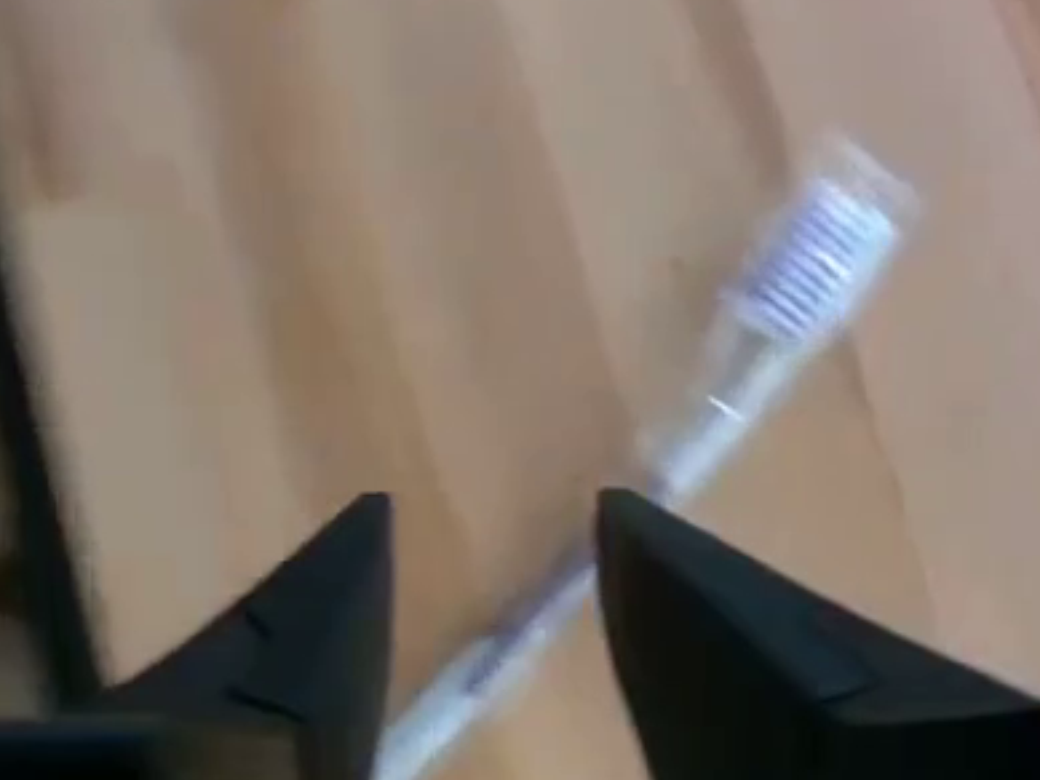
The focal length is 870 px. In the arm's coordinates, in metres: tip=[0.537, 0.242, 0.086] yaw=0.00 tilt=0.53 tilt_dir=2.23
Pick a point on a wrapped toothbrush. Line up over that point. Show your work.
Wrapped toothbrush: pixel (715, 423)
Where the gripper would land: (608, 493)
Gap right in the picture: about 0.022 m
Gap up in the picture: about 0.015 m
Picture right, in the arm's axes = (cos(yaw), sin(yaw)) = (cos(0.00), sin(0.00)) = (1.000, 0.000)
Picture up, in the arm's axes = (-sin(yaw), cos(yaw)) = (0.000, 1.000)
Move = gap right * picture right + gap up * picture up = 0.022 * (1.000, 0.000) + 0.015 * (0.000, 1.000) = (0.022, 0.015) m
Target = tip + move = (0.537, 0.242) + (0.022, 0.015) = (0.559, 0.257) m
Distance to move = sqrt(0.022^2 + 0.015^2) = 0.027 m
Already lined up (within 0.02 m)? 0.027 >= 0.02, so no
